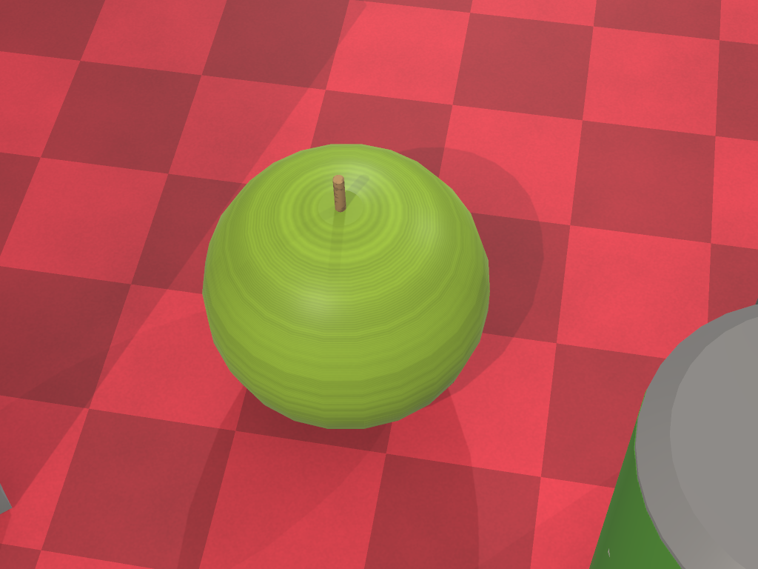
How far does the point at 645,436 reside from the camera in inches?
6.96

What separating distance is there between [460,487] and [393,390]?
0.137ft

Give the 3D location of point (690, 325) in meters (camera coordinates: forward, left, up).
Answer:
(0.339, -0.083, -0.011)

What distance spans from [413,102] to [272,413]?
11.1cm

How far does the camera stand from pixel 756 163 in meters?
0.369

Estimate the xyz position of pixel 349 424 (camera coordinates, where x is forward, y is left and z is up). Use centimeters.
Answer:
(29.8, 0.7, -3.3)

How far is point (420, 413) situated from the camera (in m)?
0.327

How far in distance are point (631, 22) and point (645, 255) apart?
0.292ft

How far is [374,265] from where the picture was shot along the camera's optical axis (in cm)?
27.8

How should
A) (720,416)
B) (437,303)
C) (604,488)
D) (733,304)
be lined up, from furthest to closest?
(733,304) > (604,488) > (437,303) > (720,416)

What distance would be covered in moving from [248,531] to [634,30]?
200mm

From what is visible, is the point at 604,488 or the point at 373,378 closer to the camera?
the point at 373,378

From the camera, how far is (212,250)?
298mm

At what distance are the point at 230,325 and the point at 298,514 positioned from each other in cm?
5.4

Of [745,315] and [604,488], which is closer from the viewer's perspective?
[745,315]

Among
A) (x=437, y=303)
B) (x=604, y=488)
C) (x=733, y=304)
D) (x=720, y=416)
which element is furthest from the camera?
(x=733, y=304)

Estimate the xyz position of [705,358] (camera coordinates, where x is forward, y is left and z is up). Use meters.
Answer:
(0.180, -0.046, -0.011)

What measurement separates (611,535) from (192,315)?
0.567 ft

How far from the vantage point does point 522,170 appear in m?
0.369

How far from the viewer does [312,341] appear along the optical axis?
0.278 metres

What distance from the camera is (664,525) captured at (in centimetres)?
17.0

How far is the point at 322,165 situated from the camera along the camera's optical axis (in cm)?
29.3

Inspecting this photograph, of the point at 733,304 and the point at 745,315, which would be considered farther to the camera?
the point at 733,304
